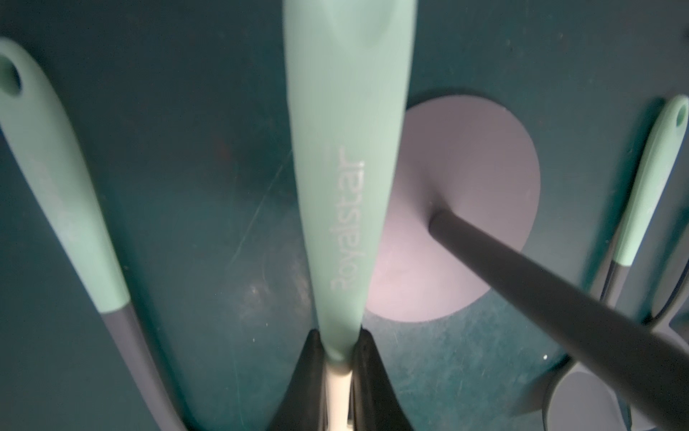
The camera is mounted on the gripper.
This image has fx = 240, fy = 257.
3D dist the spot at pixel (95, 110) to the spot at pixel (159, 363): 13 cm
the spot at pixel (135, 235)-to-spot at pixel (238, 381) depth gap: 4 cm
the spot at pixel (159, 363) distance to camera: 15 cm
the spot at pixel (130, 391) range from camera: 15 cm
